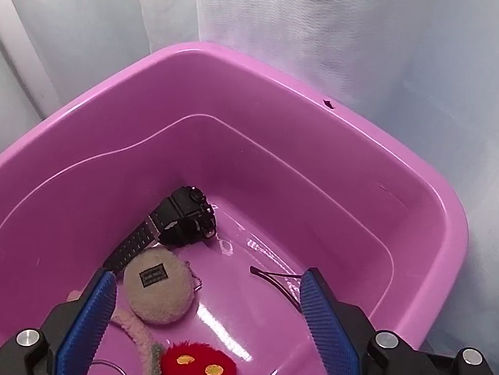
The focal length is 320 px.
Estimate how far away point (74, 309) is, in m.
0.087
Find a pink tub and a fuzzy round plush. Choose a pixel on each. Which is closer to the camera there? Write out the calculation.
Pink tub: pixel (305, 184), depth ≈ 22.8 cm
Fuzzy round plush: pixel (158, 282), depth ≈ 27.9 cm
Compare the depths: 22.8 < 27.9
Closer: pink tub
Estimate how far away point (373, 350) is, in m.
0.069
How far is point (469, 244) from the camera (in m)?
0.140
